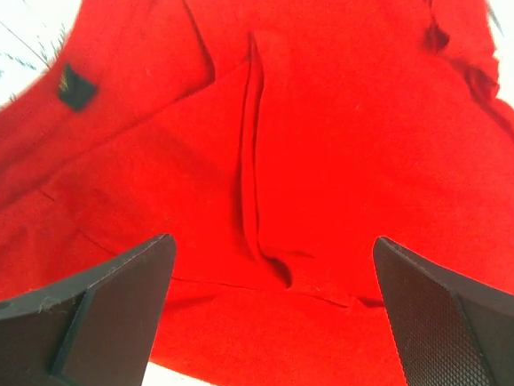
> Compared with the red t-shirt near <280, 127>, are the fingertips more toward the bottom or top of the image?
bottom
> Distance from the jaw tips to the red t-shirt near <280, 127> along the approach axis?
9.8 centimeters
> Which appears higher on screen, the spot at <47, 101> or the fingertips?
the spot at <47, 101>
